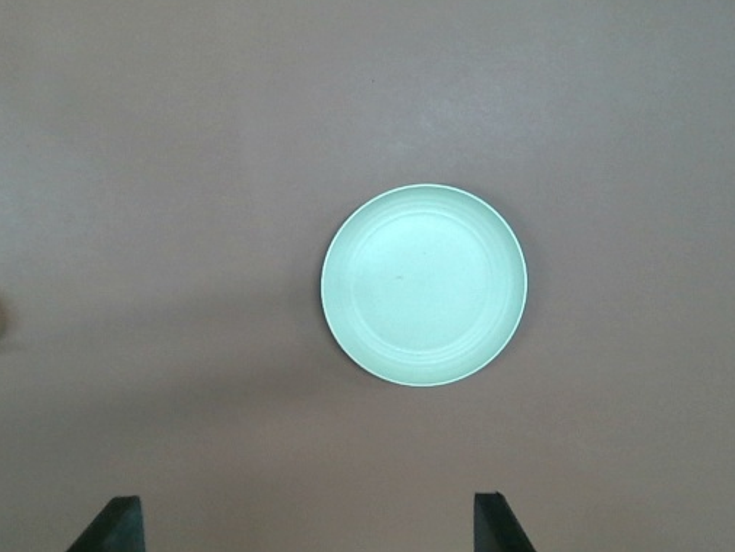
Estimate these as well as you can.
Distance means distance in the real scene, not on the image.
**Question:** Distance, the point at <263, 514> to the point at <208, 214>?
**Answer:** approx. 37.5 cm

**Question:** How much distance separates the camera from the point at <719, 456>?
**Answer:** approx. 66.8 cm

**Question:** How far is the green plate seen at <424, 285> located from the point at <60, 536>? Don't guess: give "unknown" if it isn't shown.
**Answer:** approx. 56.7 cm

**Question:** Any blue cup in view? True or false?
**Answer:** false

